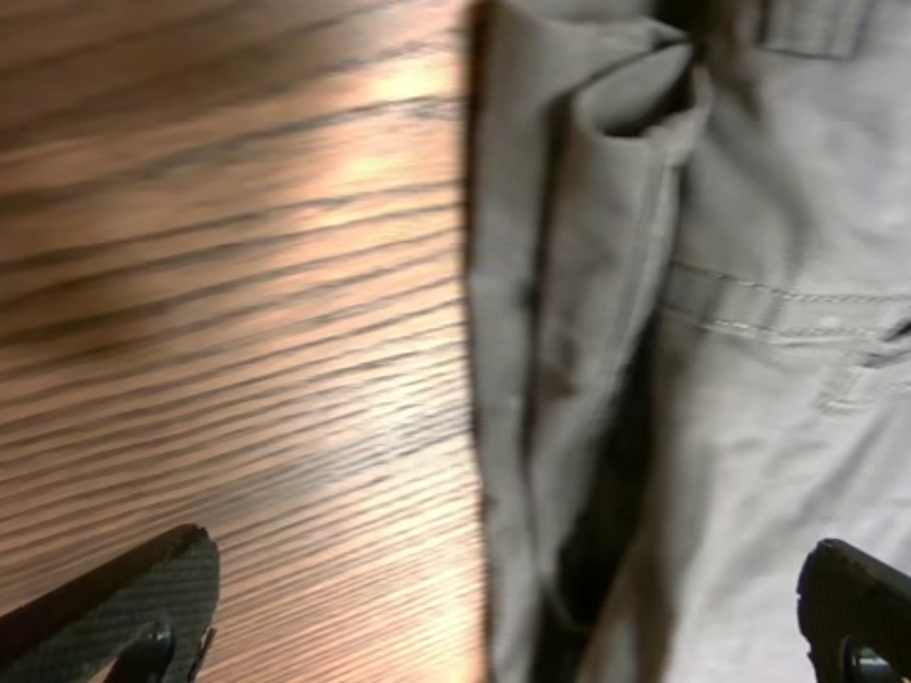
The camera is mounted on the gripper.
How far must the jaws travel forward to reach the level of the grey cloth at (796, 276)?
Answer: About 71 mm along the axis.
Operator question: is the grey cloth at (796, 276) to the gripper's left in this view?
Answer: nope
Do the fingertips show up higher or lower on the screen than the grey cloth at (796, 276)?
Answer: The fingertips are lower in the shot.
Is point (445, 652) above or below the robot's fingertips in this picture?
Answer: Point (445, 652) appears below the robot's fingertips in the picture.
